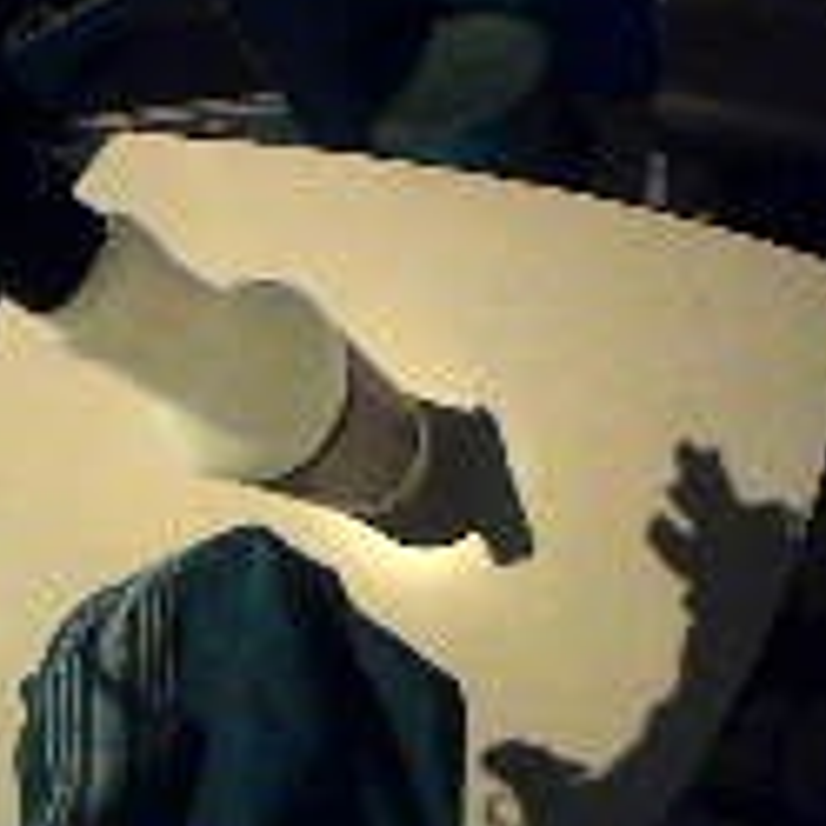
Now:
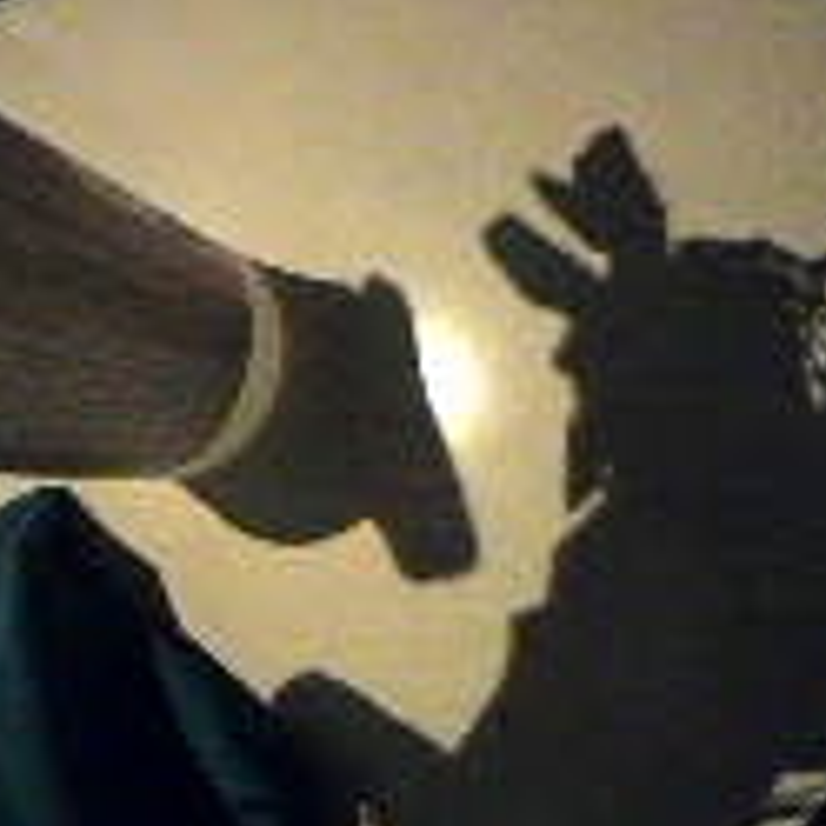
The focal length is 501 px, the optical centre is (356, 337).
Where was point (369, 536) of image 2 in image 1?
[474, 539]
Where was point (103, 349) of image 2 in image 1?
[382, 438]
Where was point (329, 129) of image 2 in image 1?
[449, 317]
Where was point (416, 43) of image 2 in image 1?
[499, 267]
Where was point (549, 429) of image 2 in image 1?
[569, 485]
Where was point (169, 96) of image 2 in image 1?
[332, 273]
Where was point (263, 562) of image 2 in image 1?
[412, 561]
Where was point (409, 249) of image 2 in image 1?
[497, 392]
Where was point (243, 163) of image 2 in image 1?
[393, 330]
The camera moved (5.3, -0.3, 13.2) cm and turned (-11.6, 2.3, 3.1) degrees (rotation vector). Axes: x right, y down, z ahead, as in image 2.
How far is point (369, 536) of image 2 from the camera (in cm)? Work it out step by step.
In image 1: (474, 539)
Lens distortion: too large to triangulate
Depth ≈ 13.4 cm
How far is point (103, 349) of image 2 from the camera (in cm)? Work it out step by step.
In image 1: (382, 438)
Lens distortion: too large to triangulate
Depth ≈ 9.1 cm
